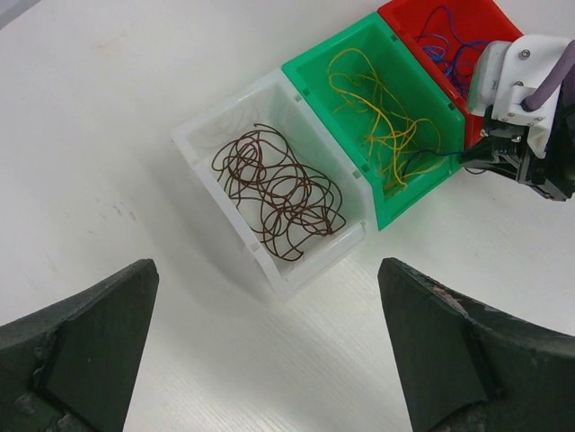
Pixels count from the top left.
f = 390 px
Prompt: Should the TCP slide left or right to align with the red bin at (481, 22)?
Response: Right

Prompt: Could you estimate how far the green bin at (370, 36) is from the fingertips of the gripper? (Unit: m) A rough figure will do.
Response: 0.33 meters

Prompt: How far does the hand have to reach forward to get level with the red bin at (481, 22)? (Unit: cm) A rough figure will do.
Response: 35 centimeters

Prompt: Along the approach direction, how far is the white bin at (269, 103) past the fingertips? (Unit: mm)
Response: 254 millimeters

